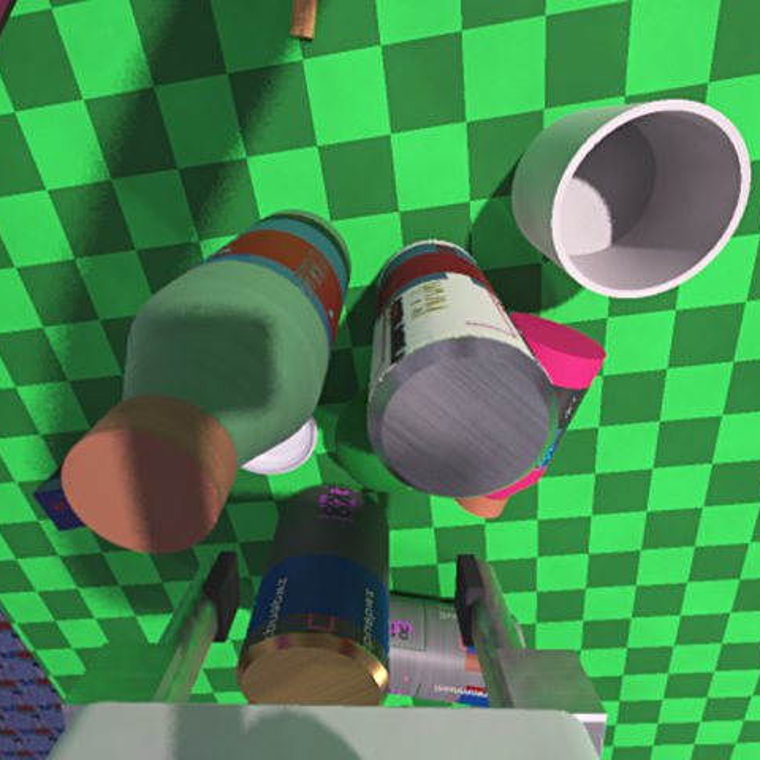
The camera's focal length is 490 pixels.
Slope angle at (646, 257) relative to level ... 90 degrees
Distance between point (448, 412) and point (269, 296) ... 2 inches
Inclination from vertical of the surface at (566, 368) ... 89 degrees
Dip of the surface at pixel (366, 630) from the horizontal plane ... 90 degrees
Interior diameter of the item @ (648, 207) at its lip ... 2 inches
